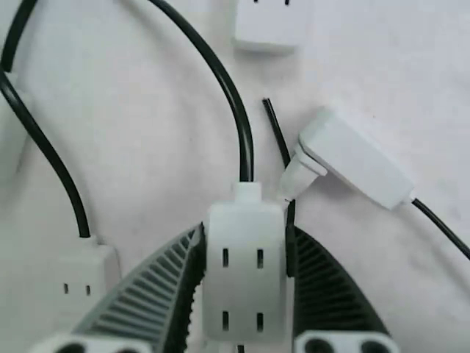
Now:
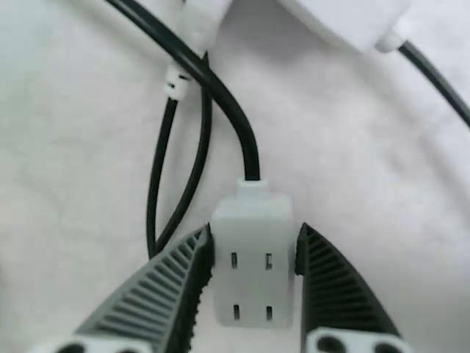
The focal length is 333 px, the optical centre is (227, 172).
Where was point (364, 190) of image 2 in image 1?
[394, 281]
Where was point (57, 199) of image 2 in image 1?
hidden
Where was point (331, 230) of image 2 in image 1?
hidden
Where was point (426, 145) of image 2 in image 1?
[435, 253]
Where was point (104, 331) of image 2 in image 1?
on the gripper
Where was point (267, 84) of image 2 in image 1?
[330, 212]
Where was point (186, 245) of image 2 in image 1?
on the gripper
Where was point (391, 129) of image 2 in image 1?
[410, 242]
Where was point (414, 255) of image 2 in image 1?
[432, 329]
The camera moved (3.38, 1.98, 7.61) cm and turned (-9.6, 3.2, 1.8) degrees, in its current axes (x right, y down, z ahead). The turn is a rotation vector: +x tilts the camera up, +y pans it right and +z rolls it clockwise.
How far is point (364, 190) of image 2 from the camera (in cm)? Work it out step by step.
In image 1: (394, 281)
Lens distortion: small
Corrected for the turn = (394, 281) rotated by (9.6, -3.2, -1.8) degrees = (368, 215)
Shift in y = 215 − 190 = 25 px
Pixels from centre = 215 − 172 = 43 px
Depth = (focal length × move down − pixels from centre × move ahead) ÷ shift = (333 × 1.98 − 43 × 7.61) ÷ 25 = (659.34 − 327.23) ÷ 25 = 332.11 ÷ 25 = 13.3 cm
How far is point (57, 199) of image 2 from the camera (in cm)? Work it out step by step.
In image 1: hidden, so can't triangulate
Depth by eye ≈ 14.4 cm
